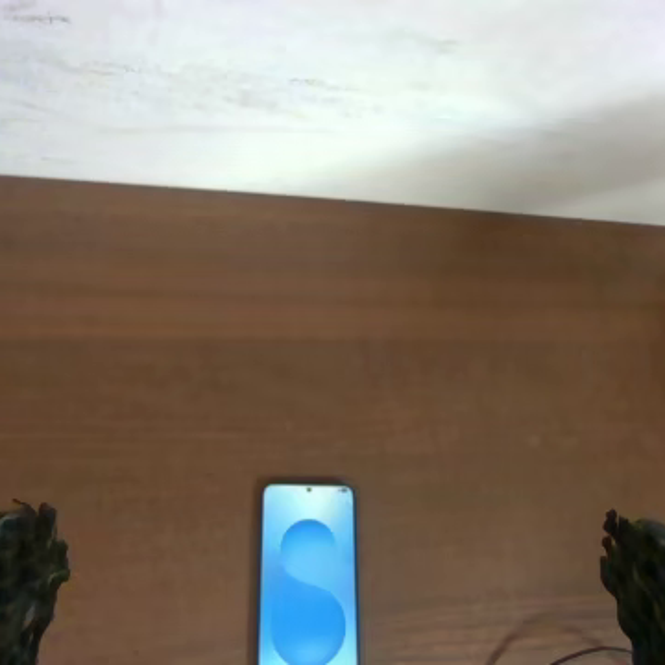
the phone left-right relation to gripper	Left
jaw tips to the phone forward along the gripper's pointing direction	10.8 in
